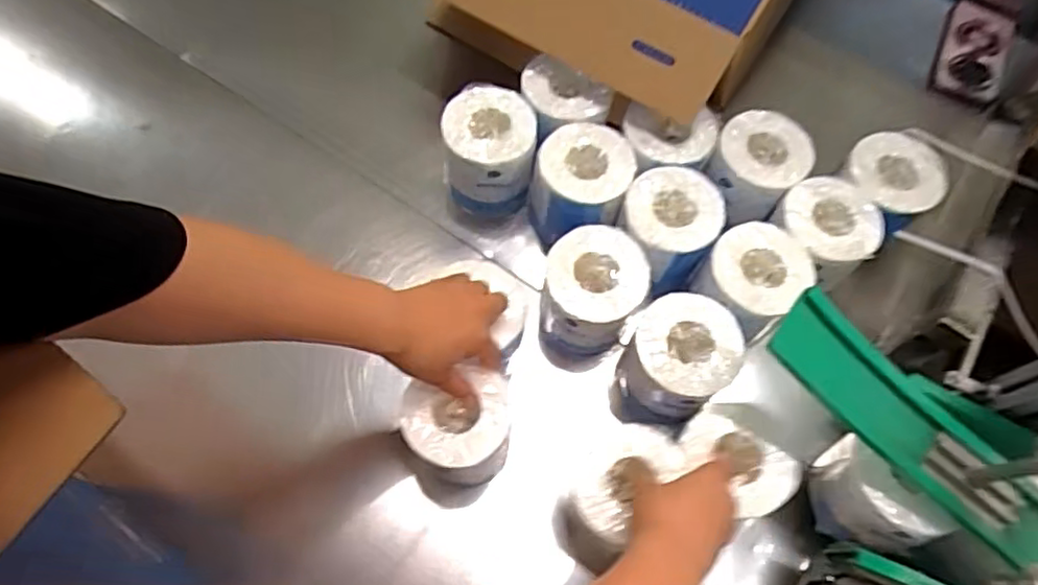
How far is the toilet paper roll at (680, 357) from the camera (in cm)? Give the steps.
Opposite edges: (619, 357), (745, 357)
Real size ≈ 12.3 cm
Size in pixels = 745 - 619 = 126 px
Focal length ≈ 680 px
Distance = focal length * real size / size in pixels = 680 * 12.3 / 126 = 66.4 cm
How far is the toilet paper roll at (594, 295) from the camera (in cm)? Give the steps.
Opposite edges: (591, 224), (591, 360)
Real size ≈ 14.1 cm
Size in pixels = 360 - 224 = 136 px
Distance = focal length * real size / size in pixels = 680 * 14.1 / 136 = 70.5 cm
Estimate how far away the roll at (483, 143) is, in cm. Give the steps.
Opposite edges: (486, 82), (486, 220)
Real size ≈ 15.2 cm
Size in pixels = 220 - 82 = 138 px
Distance = focal length * real size / size in pixels = 680 * 15.2 / 138 = 74.9 cm
